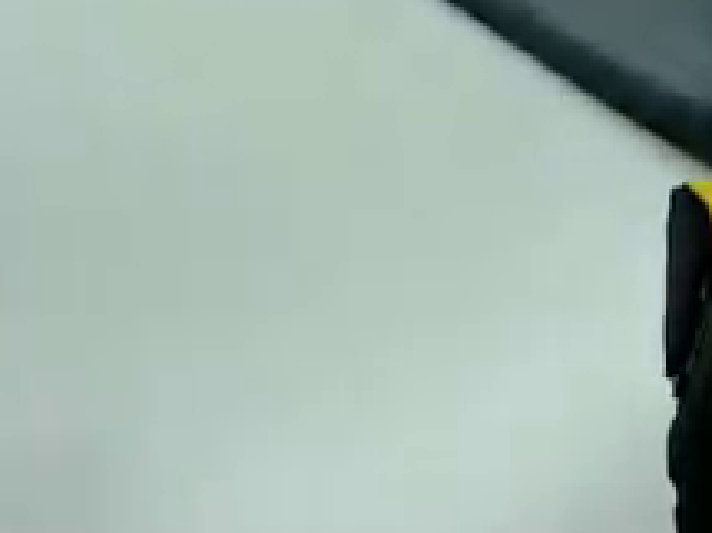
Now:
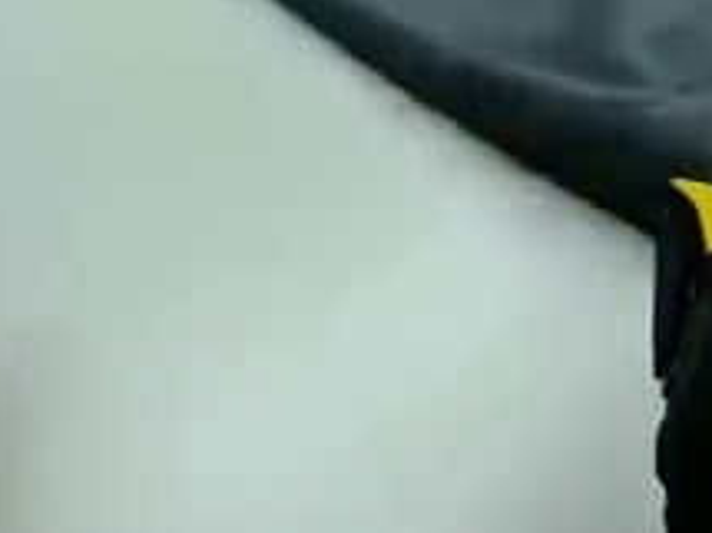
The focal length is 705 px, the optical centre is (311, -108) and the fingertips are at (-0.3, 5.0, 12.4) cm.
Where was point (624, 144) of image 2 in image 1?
out of view
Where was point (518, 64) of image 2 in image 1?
out of view
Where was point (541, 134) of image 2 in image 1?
out of view
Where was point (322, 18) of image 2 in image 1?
[586, 79]
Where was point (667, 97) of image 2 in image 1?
out of view
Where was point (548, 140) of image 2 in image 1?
out of view
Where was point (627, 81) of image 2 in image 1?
out of view
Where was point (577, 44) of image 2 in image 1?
out of view
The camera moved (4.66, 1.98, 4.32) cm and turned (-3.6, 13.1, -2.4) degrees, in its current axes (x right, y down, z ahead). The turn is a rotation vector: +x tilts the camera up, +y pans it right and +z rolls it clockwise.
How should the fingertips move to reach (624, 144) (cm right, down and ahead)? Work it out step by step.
Match in image 1: out of view, so can't triangulate
Depth ≈ 20.7 cm
Right of the camera ≈ 10.4 cm
Down from the camera ≈ 8.4 cm
Offset = (right, down, depth) - fingertips = (10.4, 8.4, 20.7) - (-0.3, 5.0, 12.4) = (10.7, 3.4, 8.3) cm
Would closing now pinch that exact spot? no
